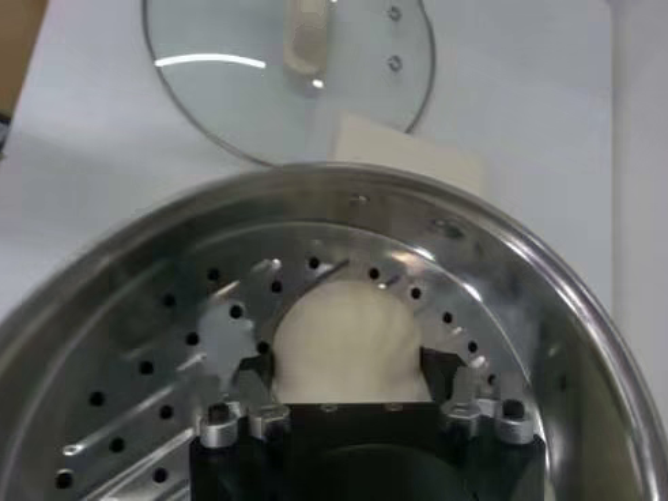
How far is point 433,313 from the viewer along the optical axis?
258 millimetres

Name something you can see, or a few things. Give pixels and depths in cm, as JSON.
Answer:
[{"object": "bun", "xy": [347, 338], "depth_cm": 21.6}]

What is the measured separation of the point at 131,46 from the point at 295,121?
0.518 feet

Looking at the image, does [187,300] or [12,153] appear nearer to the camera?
[187,300]

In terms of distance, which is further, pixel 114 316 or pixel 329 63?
pixel 329 63

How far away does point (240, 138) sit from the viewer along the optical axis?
40.2cm

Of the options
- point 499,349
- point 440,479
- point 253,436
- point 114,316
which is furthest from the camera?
point 499,349

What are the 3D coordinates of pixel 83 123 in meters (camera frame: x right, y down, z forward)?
(-0.209, -0.106, 0.372)

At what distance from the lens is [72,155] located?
0.36 meters

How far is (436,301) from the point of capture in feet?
0.85

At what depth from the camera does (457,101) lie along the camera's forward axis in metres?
0.47

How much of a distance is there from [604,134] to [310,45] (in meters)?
0.35

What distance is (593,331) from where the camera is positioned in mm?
213

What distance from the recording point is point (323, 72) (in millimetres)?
436

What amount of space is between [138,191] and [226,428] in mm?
283

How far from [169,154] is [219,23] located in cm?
13.8

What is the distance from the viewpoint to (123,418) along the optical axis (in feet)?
0.68

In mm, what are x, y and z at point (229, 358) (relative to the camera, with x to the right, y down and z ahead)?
(-58, 60, 245)
